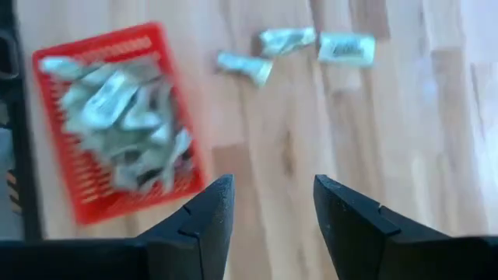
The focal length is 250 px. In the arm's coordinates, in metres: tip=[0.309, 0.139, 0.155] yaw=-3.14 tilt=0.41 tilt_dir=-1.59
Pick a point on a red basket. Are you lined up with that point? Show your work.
Red basket: pixel (101, 203)
Going straight down, the gripper lands at: (261, 165)
Offset right in the picture ≈ -0.149 m
Offset up in the picture ≈ -0.034 m
Picture right, in the arm's axes = (cos(yaw), sin(yaw)) = (cos(-3.14), sin(-3.14)) = (-1.000, -0.002)
Picture up, in the arm's axes = (-sin(yaw), cos(yaw)) = (0.002, -1.000)
Move = offset right * picture right + offset up * picture up = -0.149 * (-1.000, -0.002) + (-0.034) * (0.002, -1.000) = (0.149, 0.034) m
Target = tip + move = (0.309, 0.139) + (0.149, 0.034) = (0.458, 0.173) m
Length of the move = sqrt(0.149^2 + 0.034^2) = 0.153 m
Lined up (within 0.02 m)? 0.153 >= 0.02, so no
